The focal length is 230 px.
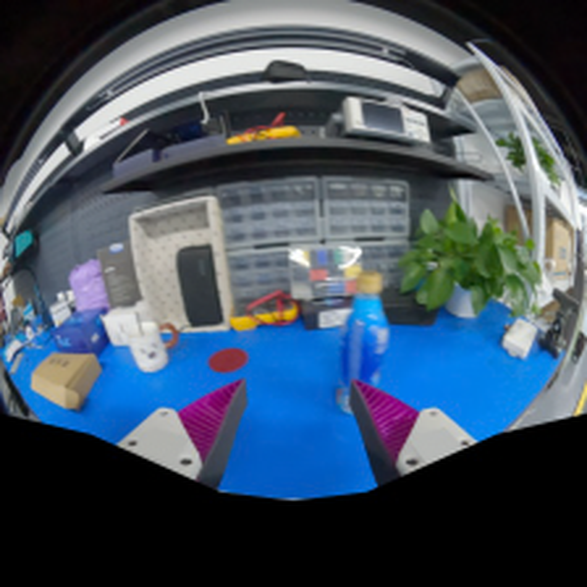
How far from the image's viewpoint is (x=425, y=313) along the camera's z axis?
54.6 centimetres

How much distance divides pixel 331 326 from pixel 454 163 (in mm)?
681

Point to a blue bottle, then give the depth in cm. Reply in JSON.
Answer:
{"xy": [368, 336], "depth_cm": 27.7}

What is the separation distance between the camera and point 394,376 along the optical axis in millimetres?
407

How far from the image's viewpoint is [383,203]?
773 mm

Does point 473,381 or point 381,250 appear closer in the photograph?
point 473,381

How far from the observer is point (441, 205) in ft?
2.61

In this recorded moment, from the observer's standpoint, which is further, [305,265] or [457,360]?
[305,265]

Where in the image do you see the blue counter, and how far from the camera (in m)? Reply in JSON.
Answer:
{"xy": [289, 446], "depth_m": 0.291}

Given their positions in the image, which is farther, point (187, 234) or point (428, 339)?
point (187, 234)

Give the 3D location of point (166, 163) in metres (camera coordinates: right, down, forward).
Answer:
(-0.357, -0.357, 0.485)

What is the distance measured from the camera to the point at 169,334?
59.0 centimetres

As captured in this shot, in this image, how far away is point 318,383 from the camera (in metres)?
0.41

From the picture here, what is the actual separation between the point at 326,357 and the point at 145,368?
1.381 feet

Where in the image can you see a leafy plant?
(473, 263)

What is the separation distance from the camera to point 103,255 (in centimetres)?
55.7

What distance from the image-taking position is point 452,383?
0.35 metres

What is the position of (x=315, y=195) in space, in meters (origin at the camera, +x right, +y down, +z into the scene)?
(0.074, -0.348, 0.769)

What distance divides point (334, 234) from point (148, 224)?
631 mm

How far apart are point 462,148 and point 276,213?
0.92 meters
